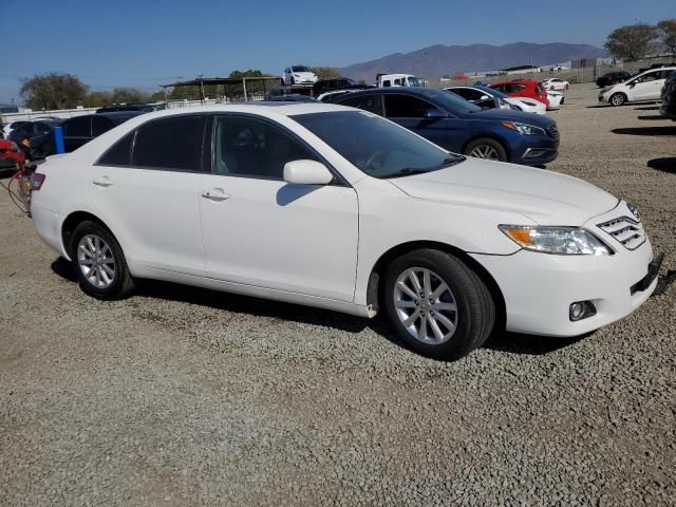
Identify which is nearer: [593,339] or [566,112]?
[593,339]

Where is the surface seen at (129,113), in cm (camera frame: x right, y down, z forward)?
(-411, -276, 1144)

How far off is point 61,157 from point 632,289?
476 centimetres

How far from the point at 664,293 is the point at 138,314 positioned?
13.7 ft

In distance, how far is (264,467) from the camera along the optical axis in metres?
2.79

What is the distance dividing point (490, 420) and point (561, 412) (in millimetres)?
382

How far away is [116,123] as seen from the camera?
37.1 feet

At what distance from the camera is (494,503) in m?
2.46

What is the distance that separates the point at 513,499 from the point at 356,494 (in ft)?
2.22

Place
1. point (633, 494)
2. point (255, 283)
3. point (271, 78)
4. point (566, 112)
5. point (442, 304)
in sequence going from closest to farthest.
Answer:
point (633, 494) < point (442, 304) < point (255, 283) < point (566, 112) < point (271, 78)

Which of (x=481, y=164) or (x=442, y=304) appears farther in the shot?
(x=481, y=164)

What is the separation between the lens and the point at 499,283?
335 cm

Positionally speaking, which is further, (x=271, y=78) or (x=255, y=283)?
(x=271, y=78)

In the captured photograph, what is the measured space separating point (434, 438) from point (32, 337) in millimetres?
3282

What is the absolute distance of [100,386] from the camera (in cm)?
367

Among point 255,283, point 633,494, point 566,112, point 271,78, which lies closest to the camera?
point 633,494

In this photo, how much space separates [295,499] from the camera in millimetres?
2578

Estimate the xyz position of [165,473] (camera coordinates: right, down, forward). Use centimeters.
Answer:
(-83, 106, 278)

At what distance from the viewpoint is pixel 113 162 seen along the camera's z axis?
4844 millimetres

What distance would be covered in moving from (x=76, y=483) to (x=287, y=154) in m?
2.37

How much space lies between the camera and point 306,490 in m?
2.62

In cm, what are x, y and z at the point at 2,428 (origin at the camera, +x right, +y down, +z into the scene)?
(-189, 98, 327)

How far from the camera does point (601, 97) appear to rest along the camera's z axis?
26562mm
